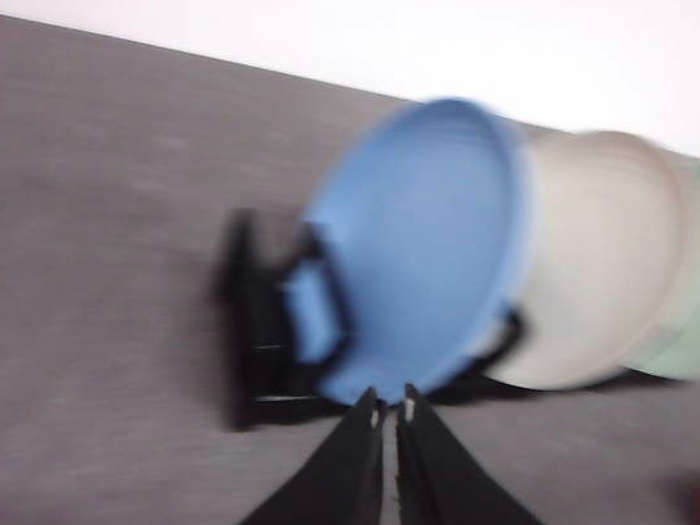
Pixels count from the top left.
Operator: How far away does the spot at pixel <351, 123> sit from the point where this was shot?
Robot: 691 mm.
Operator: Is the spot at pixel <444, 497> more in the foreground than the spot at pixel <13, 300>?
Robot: Yes.
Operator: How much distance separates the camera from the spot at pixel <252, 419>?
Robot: 357 mm.
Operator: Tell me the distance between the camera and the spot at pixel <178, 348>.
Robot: 388 mm.
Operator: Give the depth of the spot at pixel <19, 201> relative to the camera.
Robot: 444 mm.
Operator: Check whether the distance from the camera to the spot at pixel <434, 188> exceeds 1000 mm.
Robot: No.
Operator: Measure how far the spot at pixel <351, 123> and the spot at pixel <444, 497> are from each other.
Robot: 641 mm.
